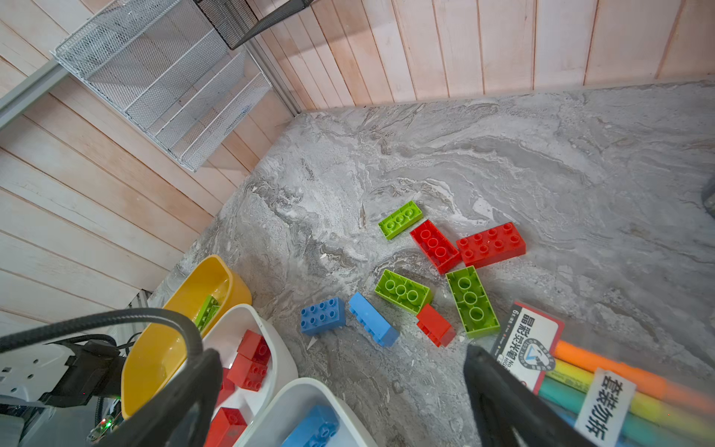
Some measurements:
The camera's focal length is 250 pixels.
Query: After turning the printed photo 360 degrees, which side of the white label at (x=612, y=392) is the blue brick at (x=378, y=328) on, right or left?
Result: Left.
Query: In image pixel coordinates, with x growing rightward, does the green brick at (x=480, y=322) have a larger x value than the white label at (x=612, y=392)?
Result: No.
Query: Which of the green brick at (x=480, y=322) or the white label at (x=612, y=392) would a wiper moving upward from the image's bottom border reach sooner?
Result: The white label.
